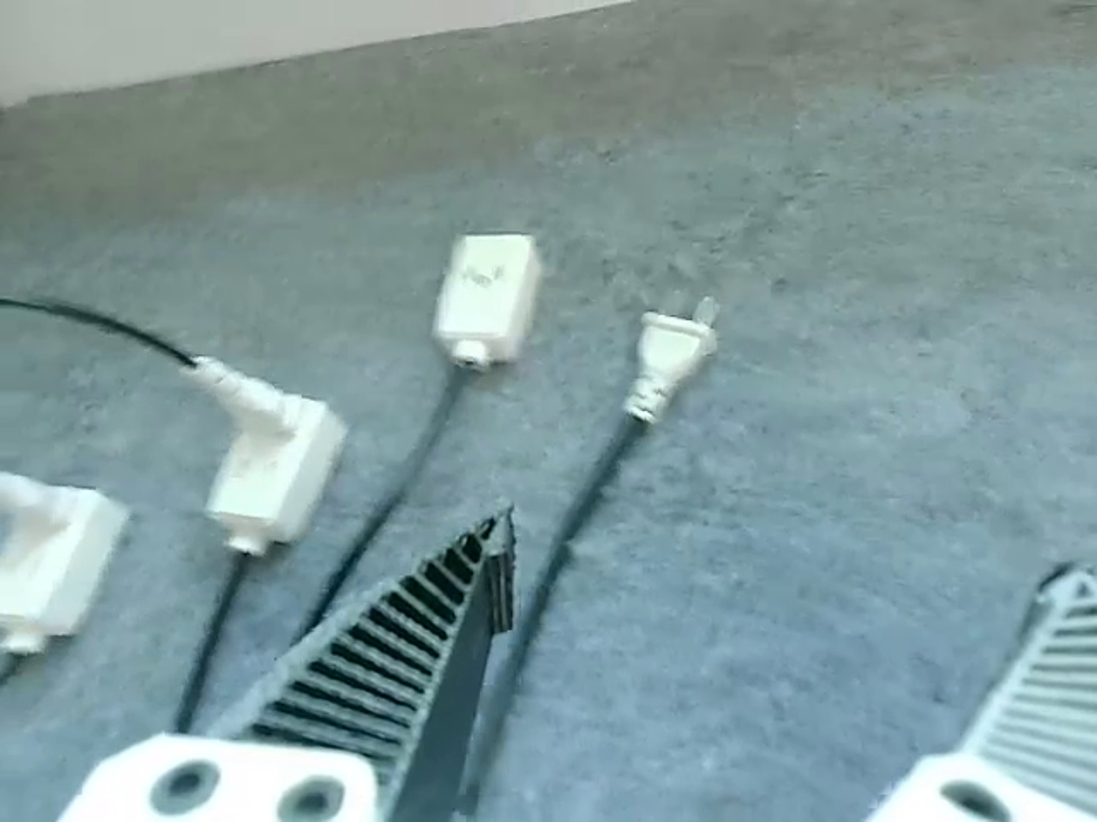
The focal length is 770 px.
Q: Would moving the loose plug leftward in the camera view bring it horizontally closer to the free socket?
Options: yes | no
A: yes
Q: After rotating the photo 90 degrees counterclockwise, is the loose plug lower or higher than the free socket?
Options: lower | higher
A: higher
